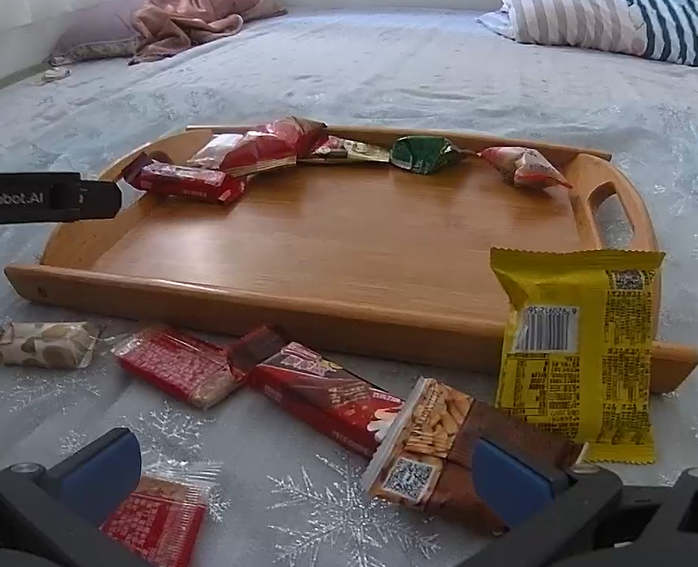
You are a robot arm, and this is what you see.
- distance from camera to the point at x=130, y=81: 834 millimeters.
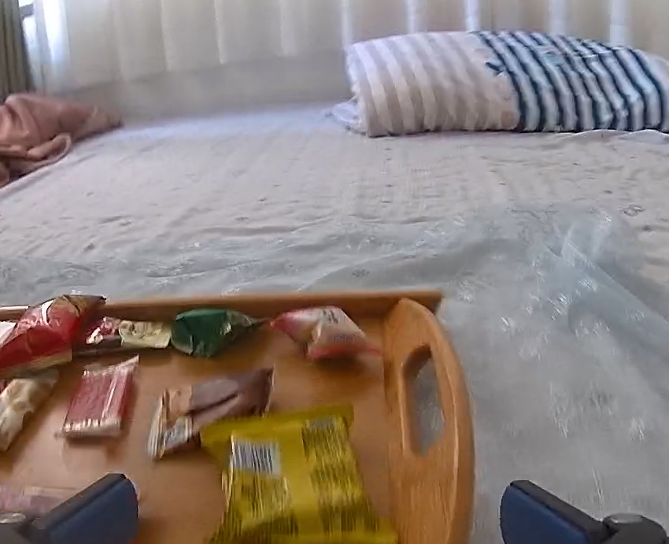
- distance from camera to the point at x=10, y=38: 1450 millimeters.
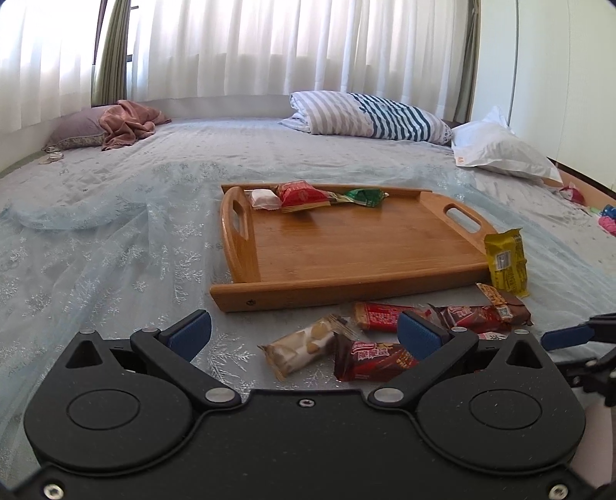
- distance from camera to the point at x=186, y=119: 1398 millimeters.
